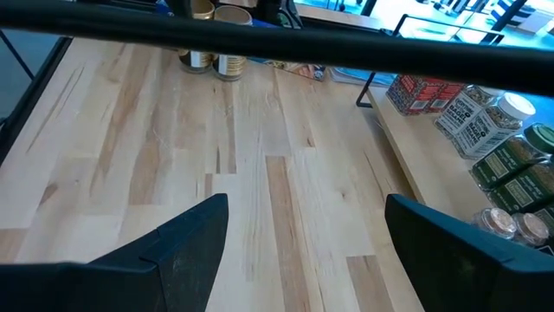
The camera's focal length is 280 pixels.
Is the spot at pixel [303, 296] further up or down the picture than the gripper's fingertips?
The spot at pixel [303, 296] is further down in the picture.

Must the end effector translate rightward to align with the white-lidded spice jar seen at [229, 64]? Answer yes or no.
No.

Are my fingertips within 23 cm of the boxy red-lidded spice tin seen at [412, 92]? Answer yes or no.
No.

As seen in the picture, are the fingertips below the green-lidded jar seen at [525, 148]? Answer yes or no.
Yes.

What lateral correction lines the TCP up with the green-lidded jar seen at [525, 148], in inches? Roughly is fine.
12 in right to line up with the green-lidded jar seen at [525, 148].

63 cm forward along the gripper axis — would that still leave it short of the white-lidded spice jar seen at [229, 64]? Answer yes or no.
No.

